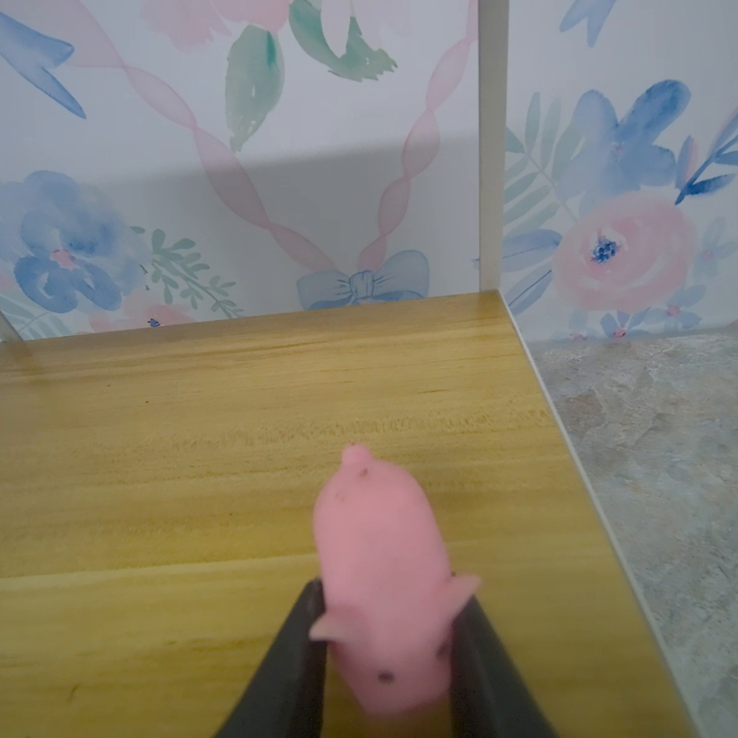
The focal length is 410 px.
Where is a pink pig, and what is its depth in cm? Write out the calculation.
Position in the image: (395, 598)
Edges: (315, 622), (442, 540)
Size in pixels = √((442 − 315)² + (622 − 540)²) = 151 px
Actual size ≈ 2.9 cm
Depth = focal length × actual size / size in pixels = 410 × 2.9 / 151 = 7.9 cm
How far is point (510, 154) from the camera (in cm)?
37.7
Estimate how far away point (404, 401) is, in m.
0.168
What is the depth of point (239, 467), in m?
0.152
